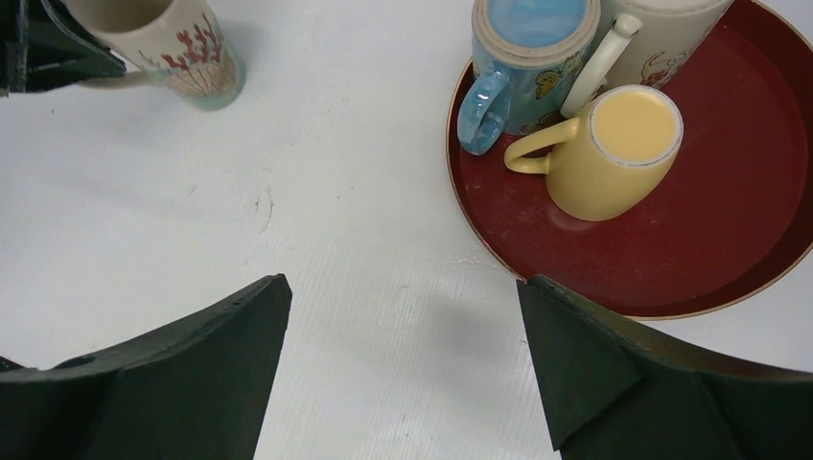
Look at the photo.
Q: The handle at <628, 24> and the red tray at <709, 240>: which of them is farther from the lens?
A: The red tray
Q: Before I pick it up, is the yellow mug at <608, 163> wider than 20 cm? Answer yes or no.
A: No
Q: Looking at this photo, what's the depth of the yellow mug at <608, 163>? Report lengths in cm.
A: 25.8 cm
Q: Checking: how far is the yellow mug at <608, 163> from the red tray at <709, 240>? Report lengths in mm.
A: 149 mm
